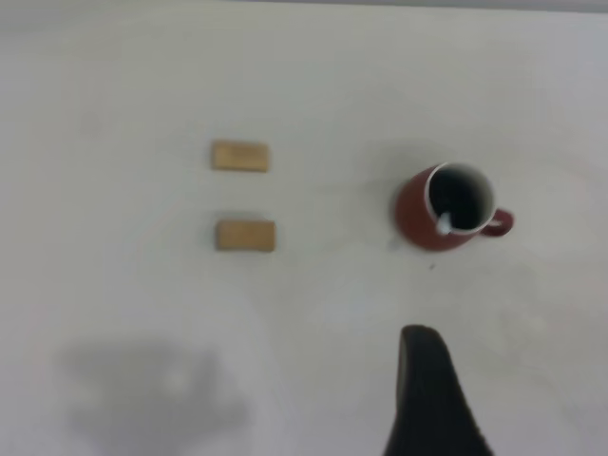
> If only the left half of the picture were blacked out, would the cup be mostly blacked out too?
no
> If you swept your gaze across the photo from one side edge to the other, which edge, left or right, should you start from to reach the cup as late as possible?
left
> To push the handle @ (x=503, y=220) off the nearer of the photo's left and right edges, which side of it do I poke, right or left?
left
> Should a rope on the handle be pulled leftwards to centre it in the frame?
yes
